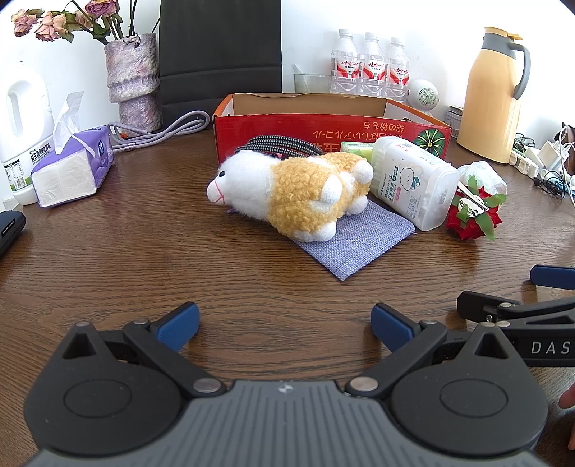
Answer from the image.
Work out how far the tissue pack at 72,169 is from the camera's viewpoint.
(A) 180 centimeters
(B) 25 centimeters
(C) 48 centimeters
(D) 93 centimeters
(B)
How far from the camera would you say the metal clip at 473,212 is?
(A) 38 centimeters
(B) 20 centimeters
(B)
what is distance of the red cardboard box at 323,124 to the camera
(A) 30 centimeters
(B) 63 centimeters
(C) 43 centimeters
(A)
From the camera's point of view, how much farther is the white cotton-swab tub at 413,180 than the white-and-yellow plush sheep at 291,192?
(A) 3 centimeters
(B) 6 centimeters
(A)
